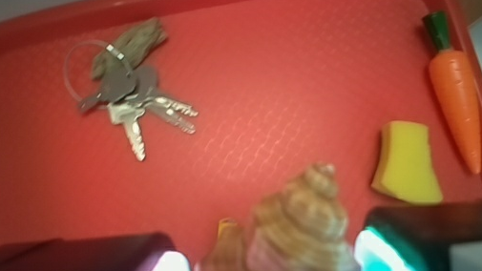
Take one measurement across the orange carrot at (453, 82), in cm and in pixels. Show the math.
True size: about 11.4 cm
Endpoints: (428, 15), (481, 156)
Size in pixels = sqrt((481 - 428)^2 + (156 - 15)^2) = 151 px
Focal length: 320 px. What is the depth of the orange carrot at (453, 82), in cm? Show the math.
Distance from the camera = focal length * true size / size in pixels = 320 * 11.4 / 151 = 24.2 cm
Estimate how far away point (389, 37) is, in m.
0.253
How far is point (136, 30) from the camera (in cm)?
22.6
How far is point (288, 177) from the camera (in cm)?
23.3
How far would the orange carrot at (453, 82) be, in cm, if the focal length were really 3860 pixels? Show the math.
Distance from the camera = focal length * true size / size in pixels = 3860 * 11.4 / 151 = 291.4 cm
